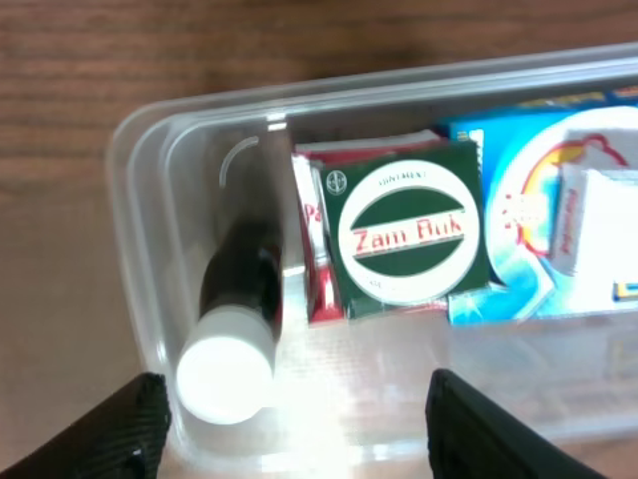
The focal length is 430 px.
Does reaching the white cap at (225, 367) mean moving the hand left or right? Easy: left.
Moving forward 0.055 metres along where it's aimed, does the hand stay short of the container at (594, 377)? Yes.
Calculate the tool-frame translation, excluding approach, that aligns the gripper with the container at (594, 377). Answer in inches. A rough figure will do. Move 7 inches to the right and 5 inches down.
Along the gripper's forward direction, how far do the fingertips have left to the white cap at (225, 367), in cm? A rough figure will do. Something like 3 centimetres.
